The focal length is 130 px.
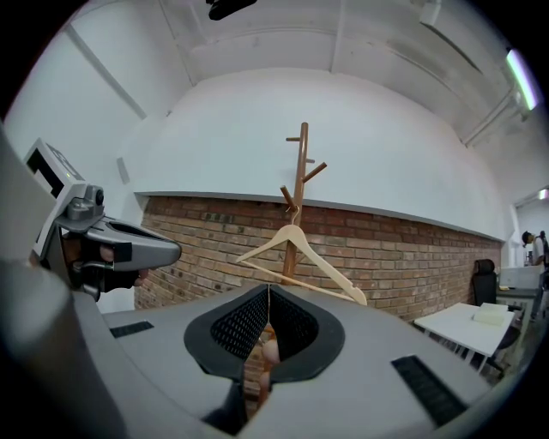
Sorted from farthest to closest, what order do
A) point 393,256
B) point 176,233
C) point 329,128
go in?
point 176,233, point 329,128, point 393,256

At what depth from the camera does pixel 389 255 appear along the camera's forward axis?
2.001 feet

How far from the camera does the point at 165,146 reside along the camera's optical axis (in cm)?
82.3

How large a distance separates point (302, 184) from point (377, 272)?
67.6 centimetres

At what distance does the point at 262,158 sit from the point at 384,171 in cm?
71.0

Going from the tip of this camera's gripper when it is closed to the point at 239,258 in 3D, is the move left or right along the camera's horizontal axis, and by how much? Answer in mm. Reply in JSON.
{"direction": "left", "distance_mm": 119}

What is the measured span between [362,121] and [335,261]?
0.986 metres

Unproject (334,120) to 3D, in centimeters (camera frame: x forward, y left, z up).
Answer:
(70.8, -41.1, 66.8)

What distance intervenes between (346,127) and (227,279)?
1.194 m

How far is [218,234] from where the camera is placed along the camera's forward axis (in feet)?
2.420

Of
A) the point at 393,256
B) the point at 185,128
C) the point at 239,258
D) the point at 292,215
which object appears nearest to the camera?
the point at 292,215

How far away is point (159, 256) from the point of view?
0.098m

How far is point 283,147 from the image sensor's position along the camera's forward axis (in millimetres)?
674

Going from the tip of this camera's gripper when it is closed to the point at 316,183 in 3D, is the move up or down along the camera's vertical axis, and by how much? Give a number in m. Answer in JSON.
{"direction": "up", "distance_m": 0.228}

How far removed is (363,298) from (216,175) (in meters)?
0.801

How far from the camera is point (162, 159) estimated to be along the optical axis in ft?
2.565

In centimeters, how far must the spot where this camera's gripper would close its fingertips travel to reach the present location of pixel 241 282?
64.6

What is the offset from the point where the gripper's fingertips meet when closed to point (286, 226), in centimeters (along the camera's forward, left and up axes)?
(27.5, -4.4, 2.9)

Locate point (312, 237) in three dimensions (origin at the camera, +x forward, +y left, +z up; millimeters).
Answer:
(683, -208, -104)

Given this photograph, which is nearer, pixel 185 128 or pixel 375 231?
pixel 375 231

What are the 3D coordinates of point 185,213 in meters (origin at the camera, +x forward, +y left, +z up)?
(0.798, 0.614, 0.040)

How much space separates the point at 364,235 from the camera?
0.657 metres

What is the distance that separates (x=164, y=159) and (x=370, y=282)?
64.30 inches

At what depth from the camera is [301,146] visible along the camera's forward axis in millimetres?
463

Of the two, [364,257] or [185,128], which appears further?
[185,128]

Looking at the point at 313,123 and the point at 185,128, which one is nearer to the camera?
the point at 313,123

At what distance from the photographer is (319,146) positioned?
0.659 m
